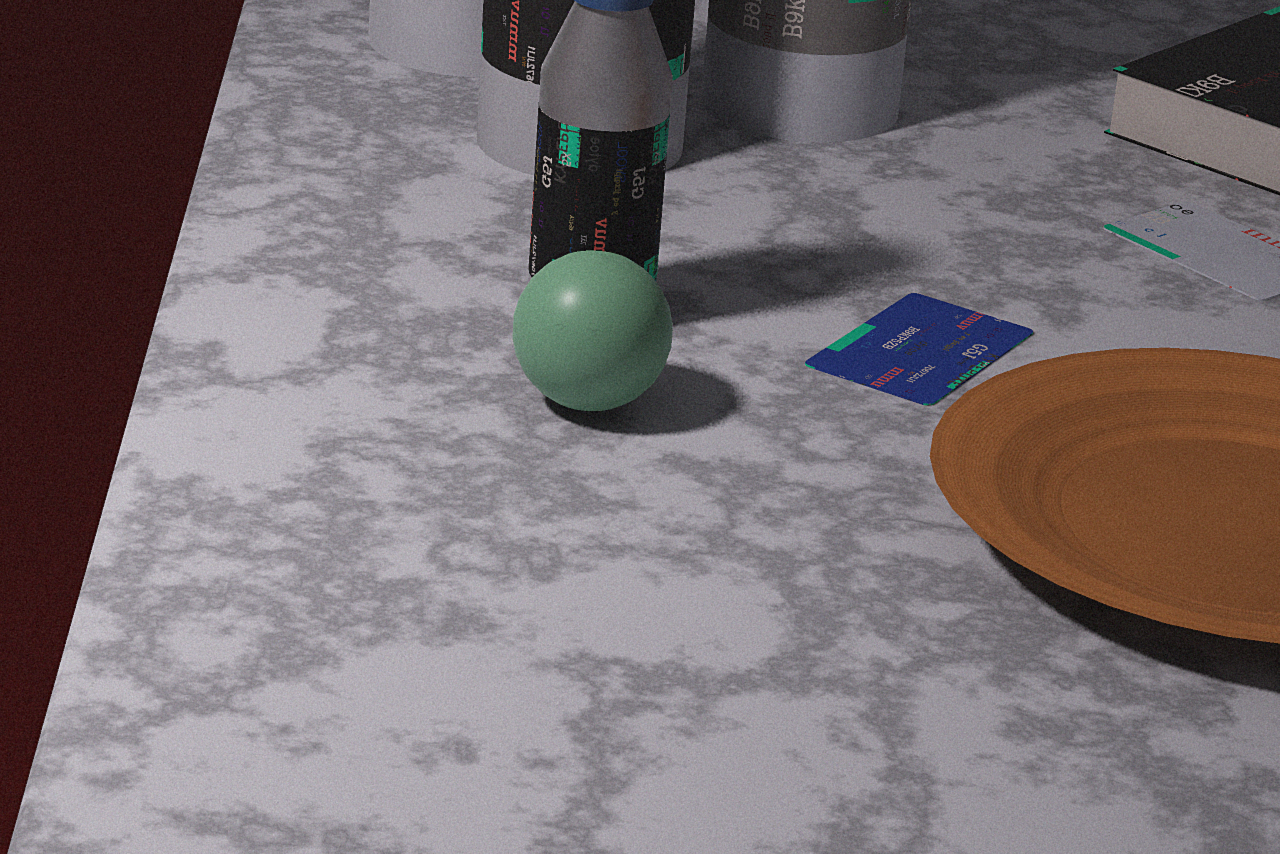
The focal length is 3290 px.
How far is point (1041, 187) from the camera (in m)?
1.40
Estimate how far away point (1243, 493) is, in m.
1.14
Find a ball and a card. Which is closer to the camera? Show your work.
Ball: at (592, 330), depth ~ 113.7 cm
Card: at (1208, 246), depth ~ 134.8 cm
Comparison: 113.7 < 134.8
Closer: ball
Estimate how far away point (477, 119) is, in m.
1.40
